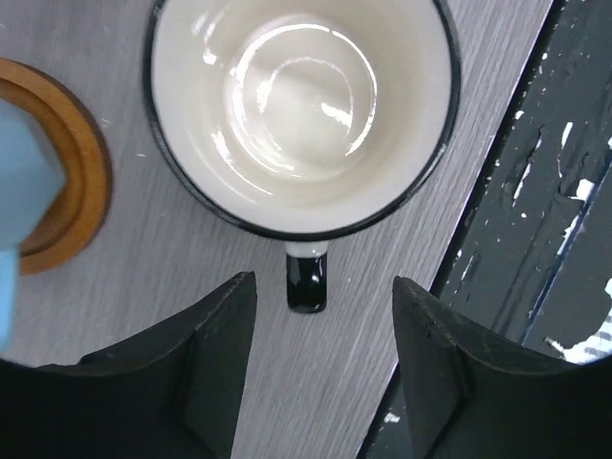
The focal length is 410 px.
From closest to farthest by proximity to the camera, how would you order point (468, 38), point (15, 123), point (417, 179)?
1. point (417, 179)
2. point (15, 123)
3. point (468, 38)

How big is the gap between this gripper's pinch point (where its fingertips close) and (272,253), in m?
0.088

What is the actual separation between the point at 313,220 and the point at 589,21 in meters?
0.195

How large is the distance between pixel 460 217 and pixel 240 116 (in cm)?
14.6

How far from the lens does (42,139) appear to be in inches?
7.63

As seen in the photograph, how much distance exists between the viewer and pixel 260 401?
0.839 ft

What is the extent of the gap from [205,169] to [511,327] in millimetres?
211

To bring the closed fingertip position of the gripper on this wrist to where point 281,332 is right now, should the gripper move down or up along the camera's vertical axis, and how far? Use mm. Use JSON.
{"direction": "down", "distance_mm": 42}

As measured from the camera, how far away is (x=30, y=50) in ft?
0.684

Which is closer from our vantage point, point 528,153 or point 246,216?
point 246,216

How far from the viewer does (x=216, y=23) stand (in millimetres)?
118

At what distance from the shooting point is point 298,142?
0.463 feet

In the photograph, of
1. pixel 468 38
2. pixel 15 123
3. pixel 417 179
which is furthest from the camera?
pixel 468 38

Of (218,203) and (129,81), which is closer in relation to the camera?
(218,203)

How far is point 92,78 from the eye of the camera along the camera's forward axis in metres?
0.211

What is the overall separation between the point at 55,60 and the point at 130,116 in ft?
0.140

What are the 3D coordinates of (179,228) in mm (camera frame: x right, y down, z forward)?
(-69, -1, 230)

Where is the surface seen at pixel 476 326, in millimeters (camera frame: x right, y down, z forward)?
(39, 22, 92)

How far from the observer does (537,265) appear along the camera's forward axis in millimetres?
233

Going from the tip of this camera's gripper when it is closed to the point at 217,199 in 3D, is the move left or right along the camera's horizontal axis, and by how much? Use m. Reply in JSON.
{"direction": "left", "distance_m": 0.032}

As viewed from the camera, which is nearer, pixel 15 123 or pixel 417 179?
pixel 417 179

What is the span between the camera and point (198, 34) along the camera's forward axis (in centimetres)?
11.6

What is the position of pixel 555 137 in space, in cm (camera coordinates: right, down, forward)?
(13.6, -5.0, 21.7)

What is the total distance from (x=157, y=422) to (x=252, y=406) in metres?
0.207

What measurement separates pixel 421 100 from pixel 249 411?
0.708ft

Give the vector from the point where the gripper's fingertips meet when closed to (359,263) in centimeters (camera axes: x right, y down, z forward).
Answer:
(2.4, 0.1, 8.6)

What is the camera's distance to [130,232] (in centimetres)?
23.0
